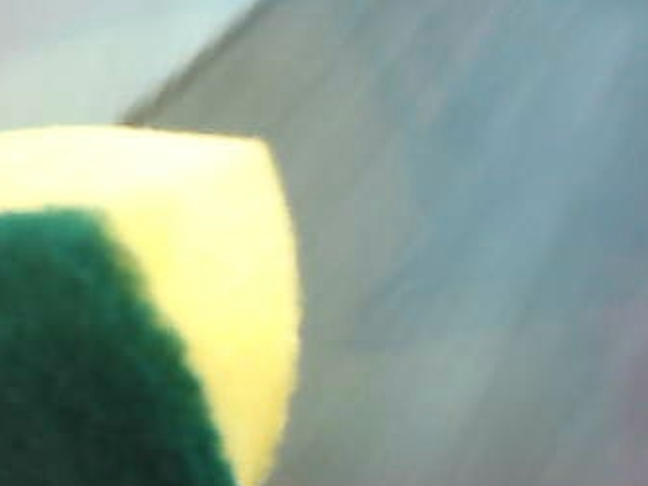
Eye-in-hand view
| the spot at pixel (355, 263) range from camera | 1.38 metres |
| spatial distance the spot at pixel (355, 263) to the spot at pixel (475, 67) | 0.61 metres |
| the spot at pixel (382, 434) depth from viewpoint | 1.21 metres |
